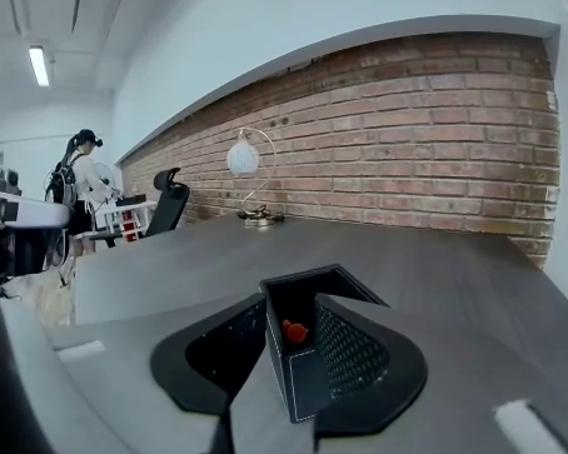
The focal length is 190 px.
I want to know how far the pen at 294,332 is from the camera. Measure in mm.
Around 112 millimeters.
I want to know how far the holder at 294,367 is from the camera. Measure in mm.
Around 107 millimeters.
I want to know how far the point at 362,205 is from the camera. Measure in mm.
Around 670 millimeters.
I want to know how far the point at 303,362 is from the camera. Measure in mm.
Around 108 millimeters.
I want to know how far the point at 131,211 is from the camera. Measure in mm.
Around 1720 millimeters.
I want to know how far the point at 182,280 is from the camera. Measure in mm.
Around 399 millimeters.
